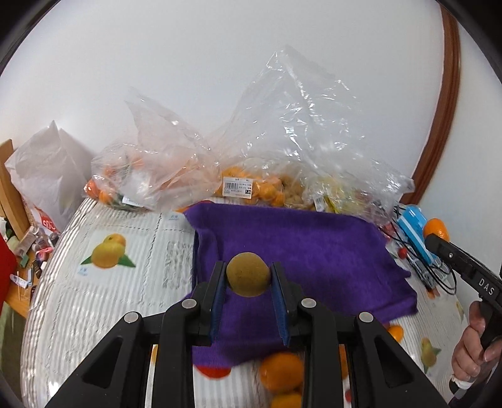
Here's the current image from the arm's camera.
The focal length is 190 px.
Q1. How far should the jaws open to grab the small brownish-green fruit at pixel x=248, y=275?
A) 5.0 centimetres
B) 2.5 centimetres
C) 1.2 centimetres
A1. B)

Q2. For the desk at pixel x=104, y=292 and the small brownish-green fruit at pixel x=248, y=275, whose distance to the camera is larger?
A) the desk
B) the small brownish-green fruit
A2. A)

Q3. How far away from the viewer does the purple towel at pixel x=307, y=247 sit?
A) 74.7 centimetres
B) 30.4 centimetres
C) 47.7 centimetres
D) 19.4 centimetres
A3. B)

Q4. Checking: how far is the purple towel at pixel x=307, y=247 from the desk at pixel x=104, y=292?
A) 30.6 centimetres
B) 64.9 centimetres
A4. A)

